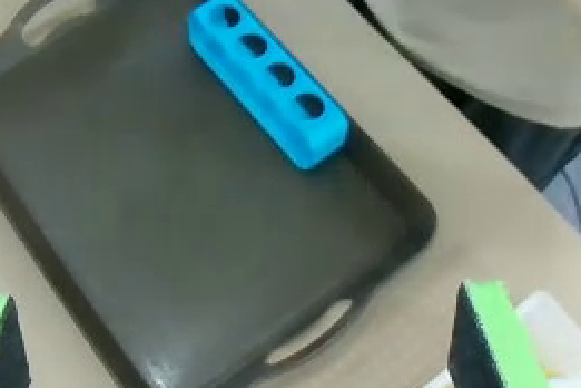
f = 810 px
Operator: Measure the blue rack for me, longest side. Tell me briefly.
Robot: Roughly 0.178 m at its longest.
Operator: Give me the depth of the black handled tray. Answer in a sentence.
Robot: The depth is 0.670 m.
